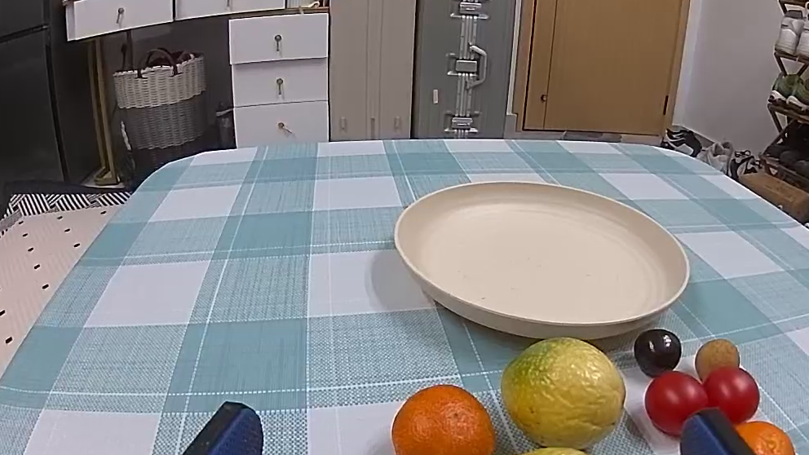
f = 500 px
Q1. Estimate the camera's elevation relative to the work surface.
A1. roughly 17.3 cm

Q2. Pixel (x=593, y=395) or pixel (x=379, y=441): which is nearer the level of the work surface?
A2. pixel (x=379, y=441)

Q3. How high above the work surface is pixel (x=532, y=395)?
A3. roughly 3.3 cm

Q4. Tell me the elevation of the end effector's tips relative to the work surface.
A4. roughly 7.7 cm

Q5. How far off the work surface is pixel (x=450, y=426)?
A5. roughly 3.2 cm

